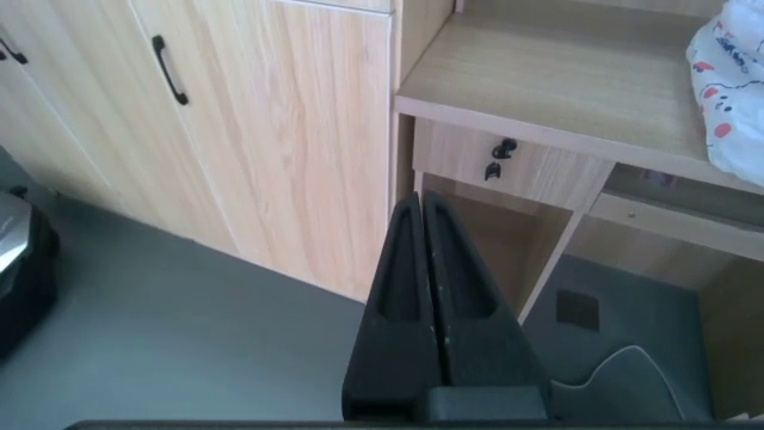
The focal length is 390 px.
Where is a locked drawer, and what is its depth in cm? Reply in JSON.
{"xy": [542, 173], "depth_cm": 54.0}
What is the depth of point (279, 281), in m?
1.006
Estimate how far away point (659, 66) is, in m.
0.578
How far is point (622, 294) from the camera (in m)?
1.038
